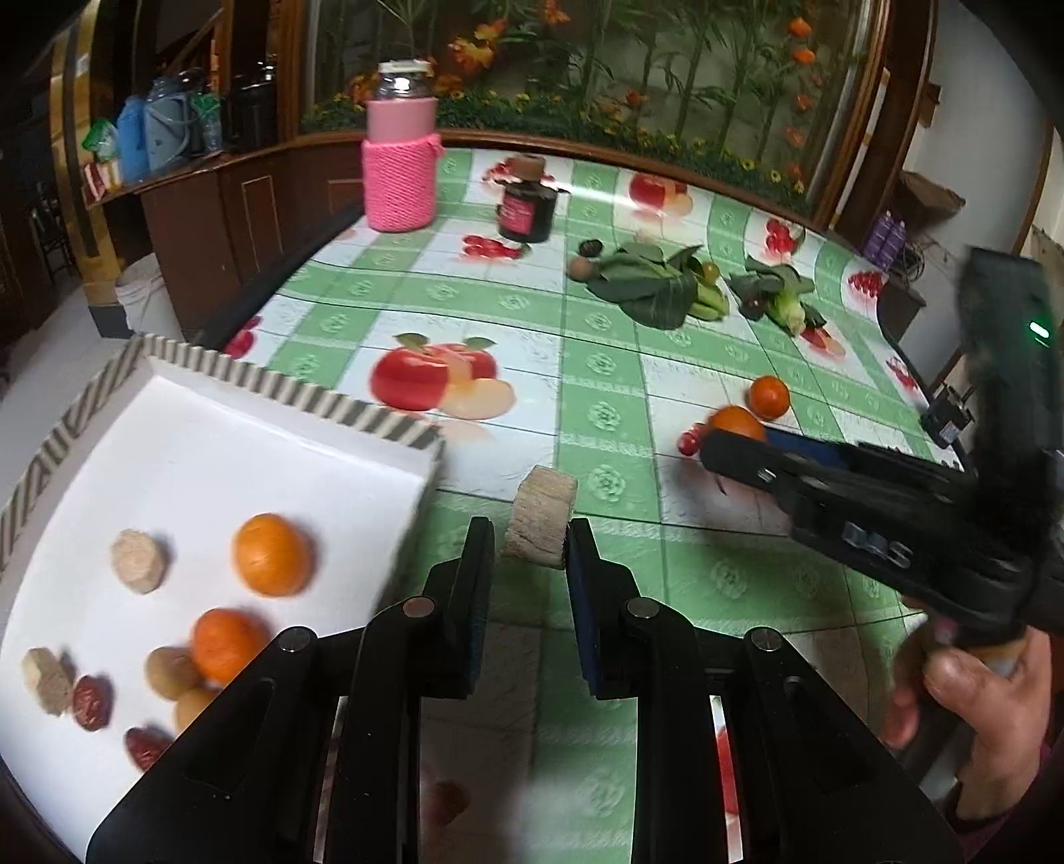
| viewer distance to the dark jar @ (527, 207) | 362 millimetres |
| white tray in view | yes |
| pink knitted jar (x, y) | (399, 177) |
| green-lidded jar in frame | no |
